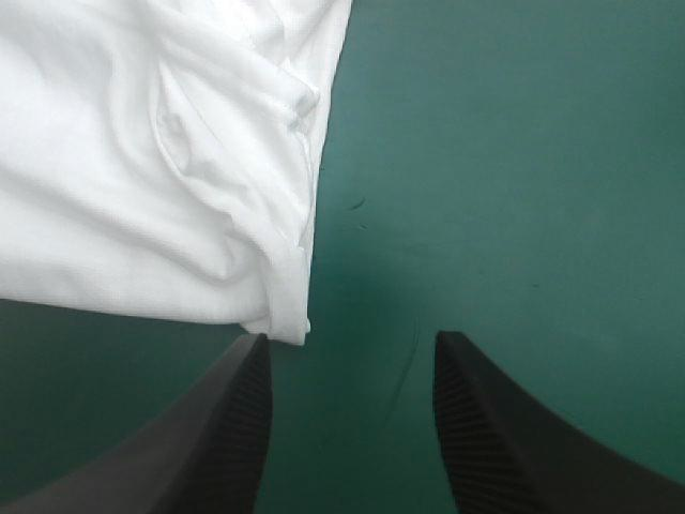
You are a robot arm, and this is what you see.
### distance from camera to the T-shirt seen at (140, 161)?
0.221 metres.

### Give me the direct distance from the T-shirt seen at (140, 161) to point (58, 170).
0.036 metres.

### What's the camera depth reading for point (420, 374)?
0.242 metres.

